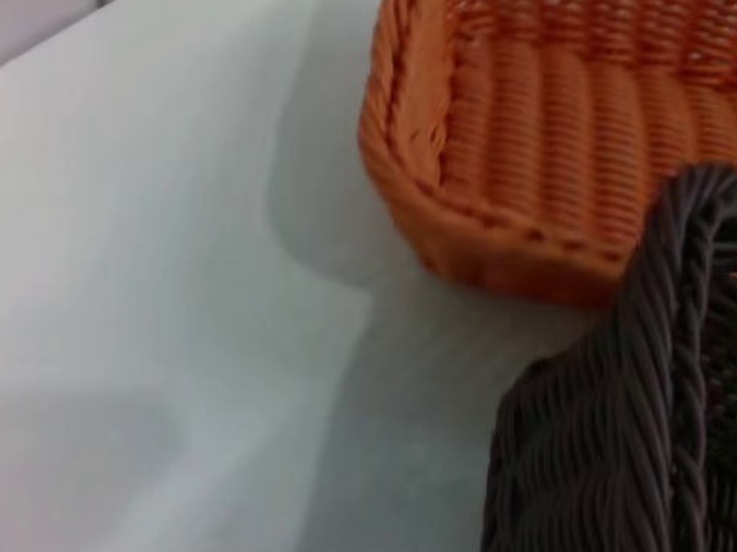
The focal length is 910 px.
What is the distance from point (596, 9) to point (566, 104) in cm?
5.2

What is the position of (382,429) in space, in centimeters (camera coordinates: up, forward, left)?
(-5.5, 32.8, -0.5)

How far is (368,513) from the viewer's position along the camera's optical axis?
12.30 inches

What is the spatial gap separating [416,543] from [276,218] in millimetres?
139

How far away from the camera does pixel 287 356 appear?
1.109ft

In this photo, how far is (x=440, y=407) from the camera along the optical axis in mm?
336

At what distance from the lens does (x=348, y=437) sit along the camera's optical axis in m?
0.325

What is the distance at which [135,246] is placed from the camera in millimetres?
352

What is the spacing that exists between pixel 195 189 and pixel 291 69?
7.9 cm

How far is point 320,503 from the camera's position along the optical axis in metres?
0.312

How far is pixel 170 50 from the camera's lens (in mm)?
403

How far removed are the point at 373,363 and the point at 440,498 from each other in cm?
5.6

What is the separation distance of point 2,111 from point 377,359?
18.1 centimetres

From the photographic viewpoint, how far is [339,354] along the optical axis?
342 mm

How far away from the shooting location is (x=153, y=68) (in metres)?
0.397

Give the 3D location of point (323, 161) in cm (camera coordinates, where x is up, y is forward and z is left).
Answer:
(4.9, 38.7, 1.9)

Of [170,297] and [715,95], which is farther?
[715,95]

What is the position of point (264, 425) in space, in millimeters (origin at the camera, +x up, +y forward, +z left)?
(-53, 323, 36)

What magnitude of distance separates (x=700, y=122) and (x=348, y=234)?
19.2 cm

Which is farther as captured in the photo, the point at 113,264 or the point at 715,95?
the point at 715,95

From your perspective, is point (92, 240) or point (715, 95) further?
point (715, 95)
